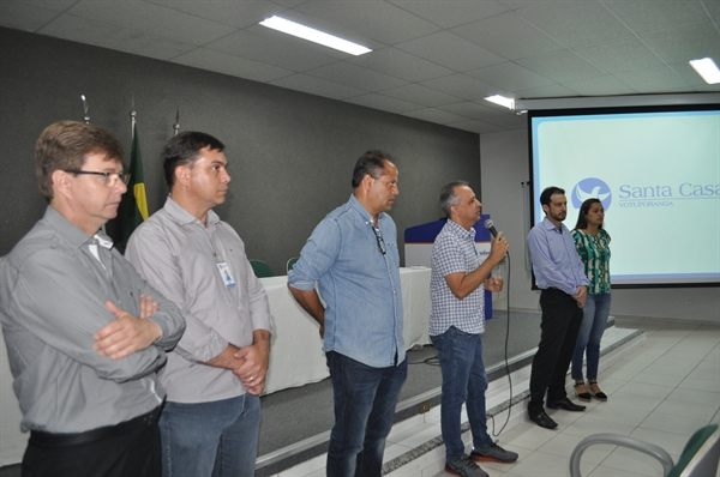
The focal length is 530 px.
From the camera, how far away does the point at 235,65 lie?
5016 millimetres

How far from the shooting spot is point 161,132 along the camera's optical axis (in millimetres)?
4785

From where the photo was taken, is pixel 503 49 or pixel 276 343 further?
pixel 503 49

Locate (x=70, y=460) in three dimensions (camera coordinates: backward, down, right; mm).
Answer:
(-1106, 467, -609)

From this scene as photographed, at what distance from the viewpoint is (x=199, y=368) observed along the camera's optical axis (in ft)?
4.88

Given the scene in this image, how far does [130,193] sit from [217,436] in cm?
303

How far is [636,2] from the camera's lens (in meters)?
3.73

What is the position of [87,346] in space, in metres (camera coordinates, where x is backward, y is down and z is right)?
(-1.12, 0.23, -0.58)

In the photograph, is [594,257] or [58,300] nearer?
[58,300]

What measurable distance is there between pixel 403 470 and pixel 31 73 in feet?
12.7

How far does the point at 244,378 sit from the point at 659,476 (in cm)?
251

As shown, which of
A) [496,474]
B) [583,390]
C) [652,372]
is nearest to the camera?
[496,474]

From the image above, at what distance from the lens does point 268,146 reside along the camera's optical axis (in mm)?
5715

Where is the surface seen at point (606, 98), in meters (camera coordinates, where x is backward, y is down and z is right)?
(-6.49, -1.72, 3.04)

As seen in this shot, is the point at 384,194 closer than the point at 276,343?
Yes

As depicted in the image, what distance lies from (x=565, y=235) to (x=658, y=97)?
151 inches

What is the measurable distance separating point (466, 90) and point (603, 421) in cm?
390

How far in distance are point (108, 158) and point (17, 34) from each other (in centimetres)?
361

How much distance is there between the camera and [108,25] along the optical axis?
395cm

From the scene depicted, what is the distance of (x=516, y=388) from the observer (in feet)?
13.6

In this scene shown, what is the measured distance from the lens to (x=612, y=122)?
5.74 meters

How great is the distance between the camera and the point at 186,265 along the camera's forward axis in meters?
1.51

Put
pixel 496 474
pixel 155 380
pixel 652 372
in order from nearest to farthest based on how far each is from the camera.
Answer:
pixel 155 380, pixel 496 474, pixel 652 372
